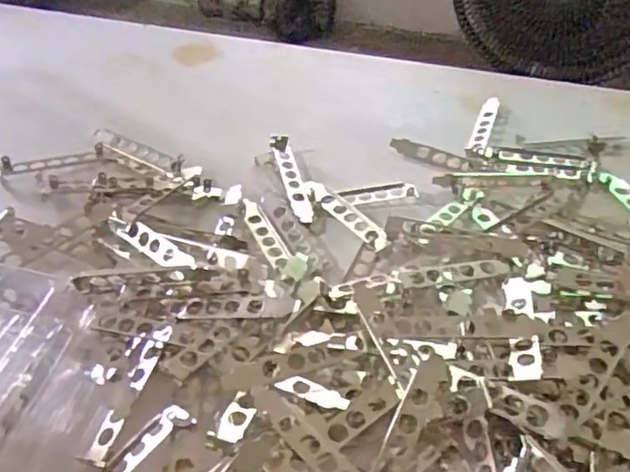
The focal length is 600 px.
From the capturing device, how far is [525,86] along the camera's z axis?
76.2cm

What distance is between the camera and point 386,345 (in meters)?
0.441

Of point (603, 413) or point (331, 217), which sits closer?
point (603, 413)

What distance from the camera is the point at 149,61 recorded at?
2.537 feet

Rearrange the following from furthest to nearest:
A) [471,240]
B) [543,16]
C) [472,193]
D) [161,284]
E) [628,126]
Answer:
[543,16] → [628,126] → [472,193] → [471,240] → [161,284]

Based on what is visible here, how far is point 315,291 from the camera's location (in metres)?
0.487

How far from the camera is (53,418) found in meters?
0.386

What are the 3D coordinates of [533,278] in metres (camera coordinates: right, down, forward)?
(0.179, 0.034, 0.497)

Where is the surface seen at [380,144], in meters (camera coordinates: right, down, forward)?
(0.072, -0.101, 0.668)

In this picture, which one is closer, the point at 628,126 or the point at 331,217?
the point at 331,217

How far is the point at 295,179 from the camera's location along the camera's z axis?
604 millimetres

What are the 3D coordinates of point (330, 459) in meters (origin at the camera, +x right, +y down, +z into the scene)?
(0.009, 0.137, 0.370)

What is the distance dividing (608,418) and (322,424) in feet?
0.604

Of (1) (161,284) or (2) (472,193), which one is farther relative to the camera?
(2) (472,193)

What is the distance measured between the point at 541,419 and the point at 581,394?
0.146ft

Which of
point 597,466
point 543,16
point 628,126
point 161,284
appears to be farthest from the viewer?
point 543,16

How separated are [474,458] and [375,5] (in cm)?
260.2

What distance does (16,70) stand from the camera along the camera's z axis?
0.767m

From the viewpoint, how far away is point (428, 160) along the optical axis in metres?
0.640

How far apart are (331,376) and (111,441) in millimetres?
157

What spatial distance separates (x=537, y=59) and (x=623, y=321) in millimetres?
771

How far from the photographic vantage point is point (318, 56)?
811 millimetres

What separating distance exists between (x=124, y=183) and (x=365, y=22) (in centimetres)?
240.0
